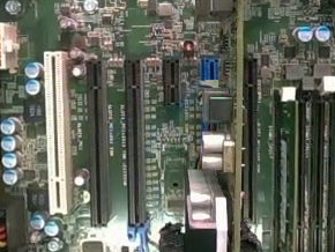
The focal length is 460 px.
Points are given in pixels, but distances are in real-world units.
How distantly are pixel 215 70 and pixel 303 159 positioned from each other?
0.226 ft

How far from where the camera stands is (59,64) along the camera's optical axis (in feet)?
0.765

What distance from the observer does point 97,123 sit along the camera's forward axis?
247mm

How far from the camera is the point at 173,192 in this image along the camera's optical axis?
25.3 centimetres

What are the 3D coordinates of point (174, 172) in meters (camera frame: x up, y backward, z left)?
(-0.025, -0.252, -0.004)

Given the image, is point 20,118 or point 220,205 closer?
point 220,205

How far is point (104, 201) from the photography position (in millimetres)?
252

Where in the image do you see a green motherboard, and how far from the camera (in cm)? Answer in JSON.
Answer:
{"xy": [161, 52], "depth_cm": 24.4}

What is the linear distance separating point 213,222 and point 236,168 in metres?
0.018

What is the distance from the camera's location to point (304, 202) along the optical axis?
0.252 meters

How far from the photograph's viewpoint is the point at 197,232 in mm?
126

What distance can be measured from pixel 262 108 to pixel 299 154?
0.033m

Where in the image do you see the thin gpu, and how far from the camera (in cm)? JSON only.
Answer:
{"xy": [207, 226], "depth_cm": 12.6}

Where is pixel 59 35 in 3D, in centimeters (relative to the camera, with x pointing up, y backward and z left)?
(4.9, -24.4, 5.8)

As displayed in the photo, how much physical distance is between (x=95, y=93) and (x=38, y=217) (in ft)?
0.241

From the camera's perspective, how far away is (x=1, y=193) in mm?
252

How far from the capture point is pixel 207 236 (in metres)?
0.126

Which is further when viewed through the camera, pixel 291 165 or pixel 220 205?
pixel 291 165
